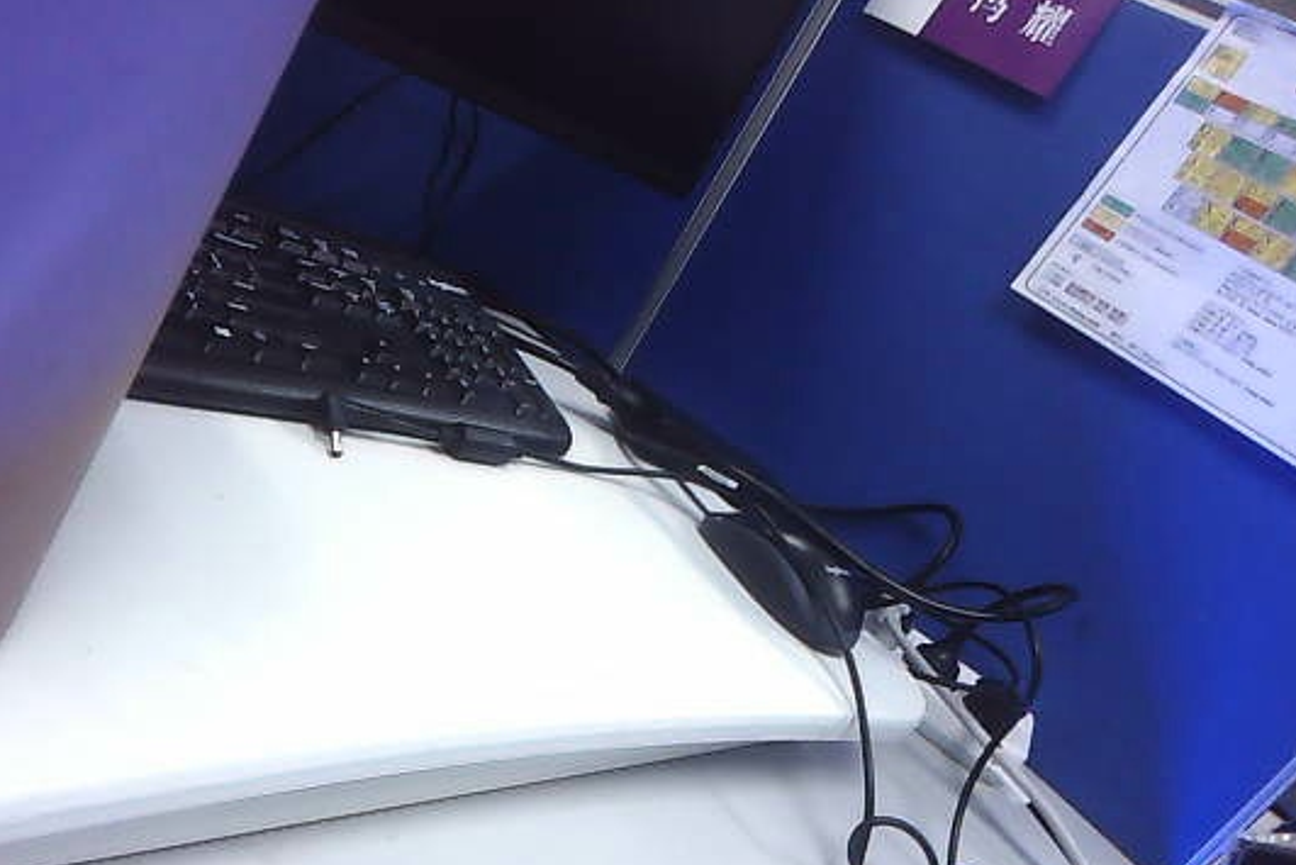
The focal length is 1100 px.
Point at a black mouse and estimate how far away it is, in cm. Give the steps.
Pixel: (805, 590)
Endpoints: (720, 514), (858, 638)
Apparent span = sqrt((858 - 720)**2 + (638 - 514)**2) = 186 px
Actual span ~ 10.2 cm
Depth = focal length * actual span / apparent span = 1100 * 10.2 / 186 = 60.3 cm
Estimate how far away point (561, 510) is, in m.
0.55
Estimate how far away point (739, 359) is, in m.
0.93
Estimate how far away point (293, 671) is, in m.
0.34
